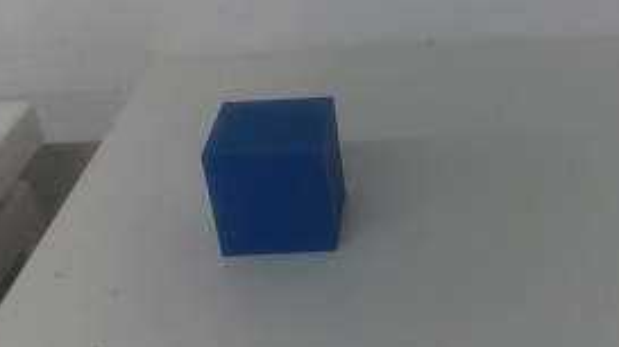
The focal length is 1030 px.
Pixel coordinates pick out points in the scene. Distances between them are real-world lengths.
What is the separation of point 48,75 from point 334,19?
18.3 cm

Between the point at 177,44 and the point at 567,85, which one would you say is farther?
the point at 177,44

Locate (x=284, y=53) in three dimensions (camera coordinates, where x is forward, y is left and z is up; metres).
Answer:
(0.635, 0.015, 0.073)

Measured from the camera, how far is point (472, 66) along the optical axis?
23.15 inches

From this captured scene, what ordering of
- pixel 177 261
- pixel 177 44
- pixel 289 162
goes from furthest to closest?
pixel 177 44, pixel 177 261, pixel 289 162

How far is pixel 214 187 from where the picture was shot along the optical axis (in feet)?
1.39

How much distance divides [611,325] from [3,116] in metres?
0.37

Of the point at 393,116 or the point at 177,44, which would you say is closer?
the point at 393,116

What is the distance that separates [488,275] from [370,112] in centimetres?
16.5

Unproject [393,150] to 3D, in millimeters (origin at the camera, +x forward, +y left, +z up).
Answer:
(511, -42, 11)

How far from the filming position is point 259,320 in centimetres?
40.4

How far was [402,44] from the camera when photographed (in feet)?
2.04

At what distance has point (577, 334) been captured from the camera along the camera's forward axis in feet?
1.21

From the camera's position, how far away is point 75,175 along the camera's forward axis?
0.61m

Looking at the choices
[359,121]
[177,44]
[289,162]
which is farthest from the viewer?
[177,44]

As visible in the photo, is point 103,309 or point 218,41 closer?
point 103,309

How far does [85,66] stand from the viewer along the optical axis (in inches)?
25.89

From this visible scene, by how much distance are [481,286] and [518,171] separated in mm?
94

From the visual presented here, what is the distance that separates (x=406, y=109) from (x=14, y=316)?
22.7cm

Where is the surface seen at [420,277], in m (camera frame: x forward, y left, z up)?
(0.414, -0.045, -0.042)

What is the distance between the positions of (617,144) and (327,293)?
17.5cm

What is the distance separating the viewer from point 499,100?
0.55 meters

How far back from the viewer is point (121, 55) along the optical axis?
651 millimetres
